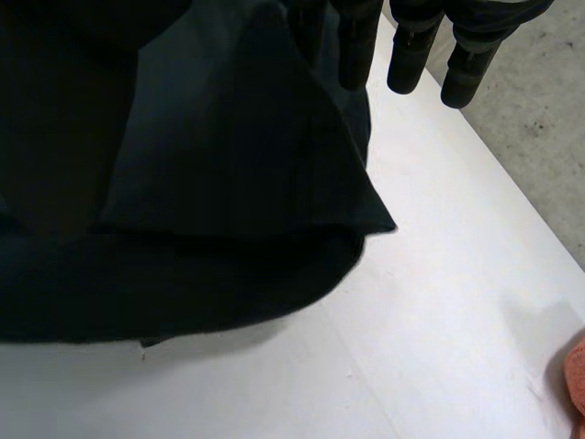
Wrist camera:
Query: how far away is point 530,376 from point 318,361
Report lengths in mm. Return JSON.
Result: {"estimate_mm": 227}
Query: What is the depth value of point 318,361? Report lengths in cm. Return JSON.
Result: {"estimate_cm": 18.8}
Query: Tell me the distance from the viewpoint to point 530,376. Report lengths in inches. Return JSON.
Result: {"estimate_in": 12.0}
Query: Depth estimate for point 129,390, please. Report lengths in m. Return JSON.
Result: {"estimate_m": 0.135}
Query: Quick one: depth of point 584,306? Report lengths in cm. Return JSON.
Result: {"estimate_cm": 49.8}
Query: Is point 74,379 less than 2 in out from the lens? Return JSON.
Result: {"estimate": false}
